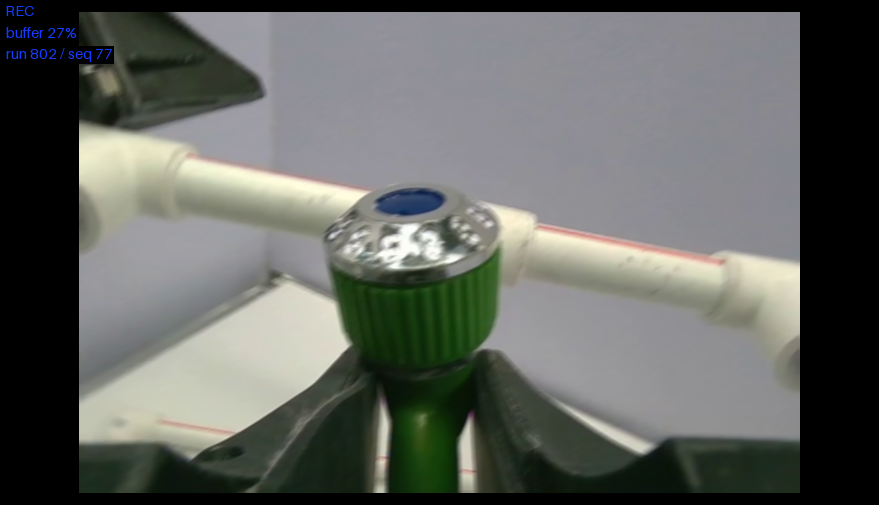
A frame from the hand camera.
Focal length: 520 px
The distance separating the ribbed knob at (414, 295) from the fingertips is 5 cm.
